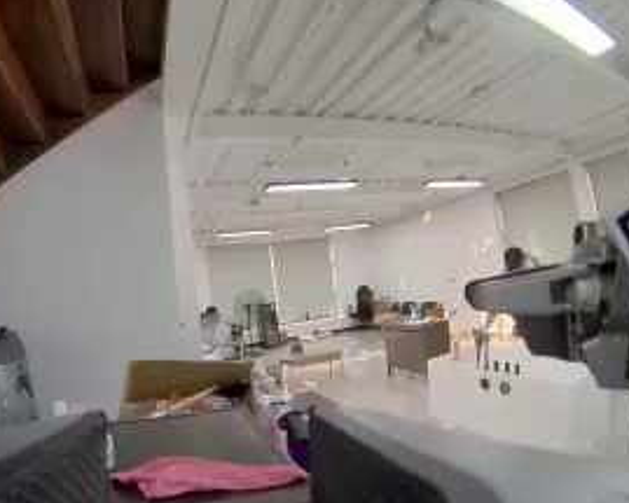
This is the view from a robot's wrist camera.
By my estimate, the spot at pixel (312,171) is 4.3 m from the camera.
The spot at pixel (111,1) is at a depth of 1.0 m.
The spot at pixel (440,263) sits 6.3 m from the camera.
The estimated depth of the spot at pixel (279,286) from the camera is 6.0 m.
Relative to the camera, the spot at pixel (167,396) sits at a depth of 1.3 m.
For the spot at pixel (24,298) versus the spot at pixel (298,478), the deeper object is the spot at pixel (24,298).
